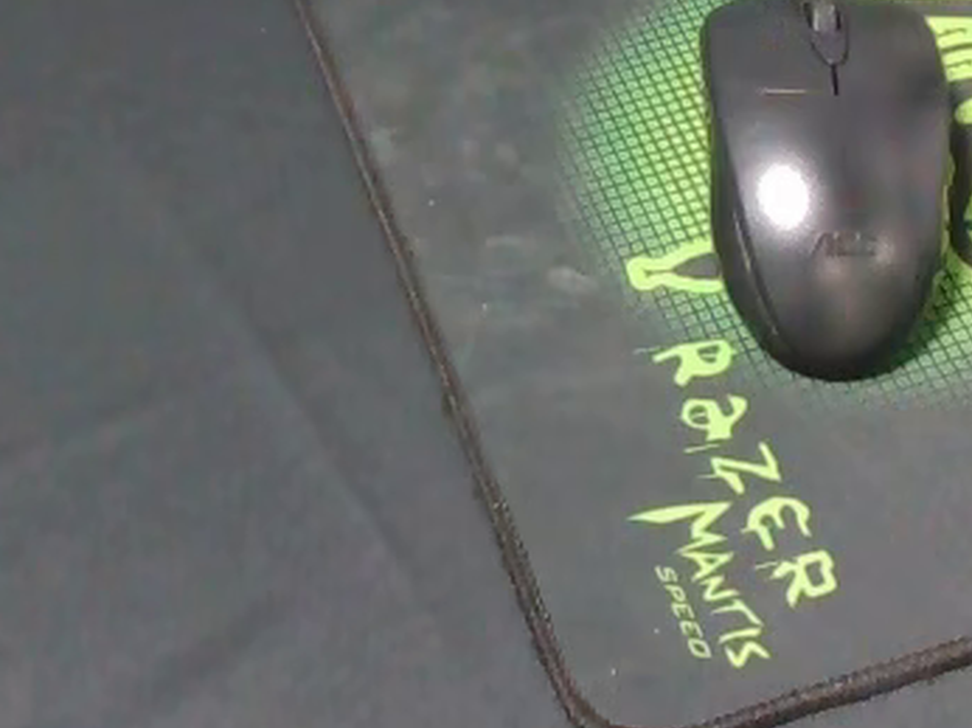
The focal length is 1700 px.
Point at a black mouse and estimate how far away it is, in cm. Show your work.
Position in the image: (830, 105)
Endpoints: (713, 188), (948, 175)
Size in the image = sqrt((948 - 713)^2 + (188 - 175)^2) = 235 px
Actual size: about 5.3 cm
Distance from the camera = focal length * actual size / size in the image = 1700 * 5.3 / 235 = 38.3 cm
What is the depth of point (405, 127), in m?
0.45
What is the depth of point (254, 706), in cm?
37.0
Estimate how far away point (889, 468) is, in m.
0.39
